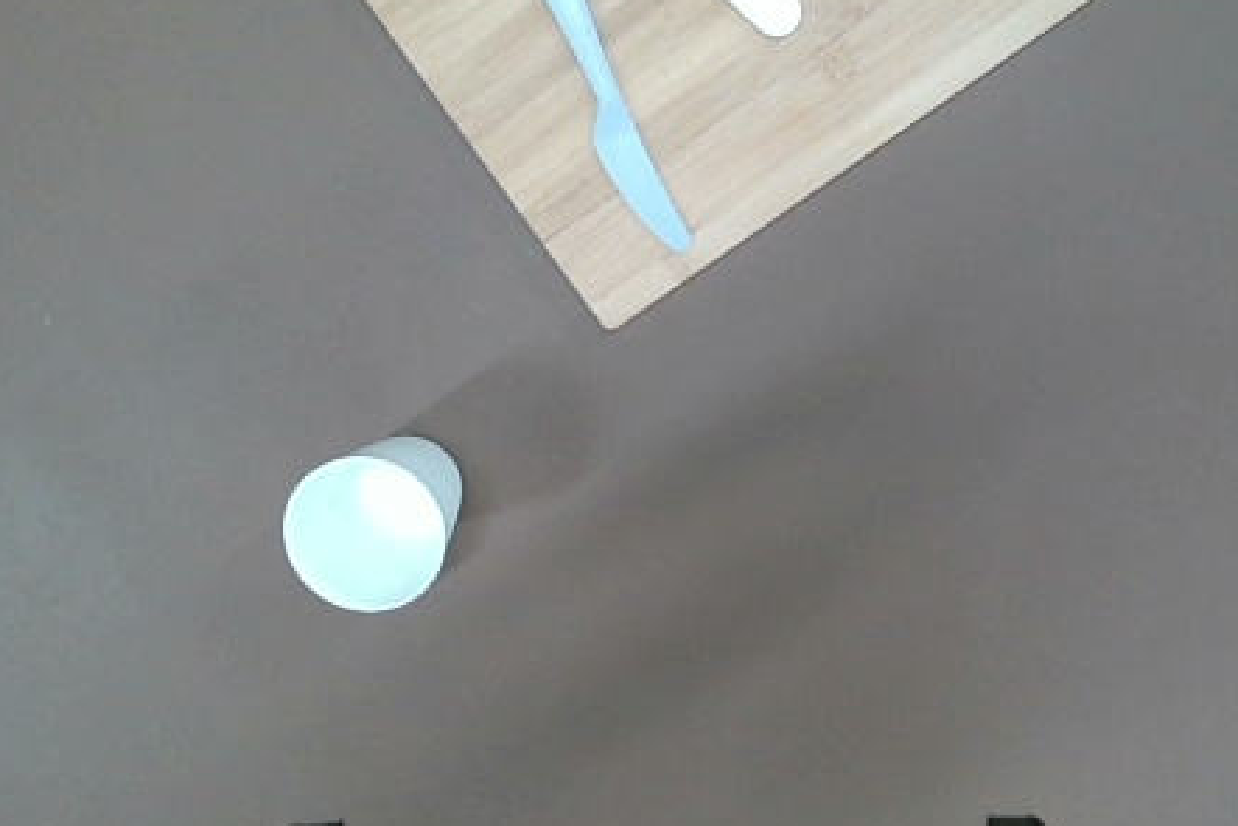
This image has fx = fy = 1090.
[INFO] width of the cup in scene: 3.3 inches
